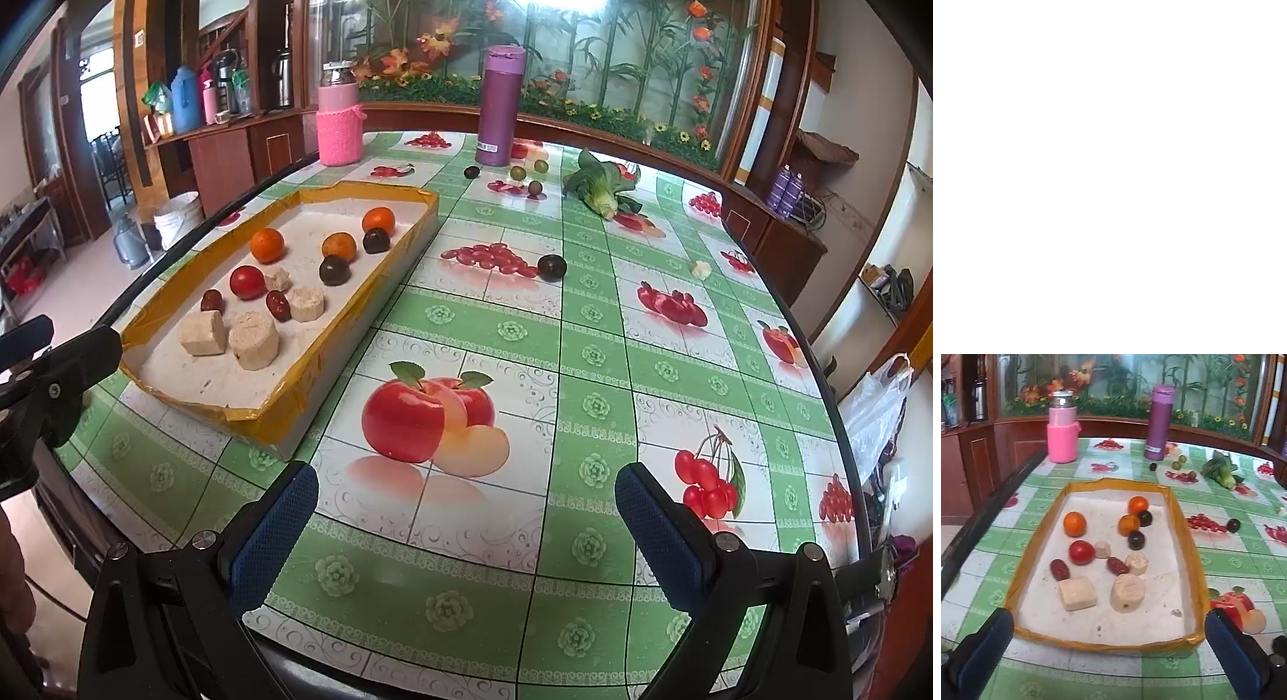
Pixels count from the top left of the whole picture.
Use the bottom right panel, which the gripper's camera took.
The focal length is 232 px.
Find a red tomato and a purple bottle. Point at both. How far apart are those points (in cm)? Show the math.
Red tomato: pixel (1082, 552), depth ≈ 27.6 cm
Purple bottle: pixel (1161, 421), depth ≈ 55.6 cm
Difference in the image plane ≈ 38.4 cm
Depth difference = 55.6 - 27.6 = 28.0 cm
Distance = sqrt(difference in the image plane^2 + depth difference^2) = sqrt(38.4^2 + 28.0^2) = 47.5 cm
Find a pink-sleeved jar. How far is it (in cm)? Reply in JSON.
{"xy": [1062, 438], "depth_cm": 51.4}
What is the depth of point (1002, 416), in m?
1.226
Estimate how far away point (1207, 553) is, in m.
0.325
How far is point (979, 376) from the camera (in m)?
1.053
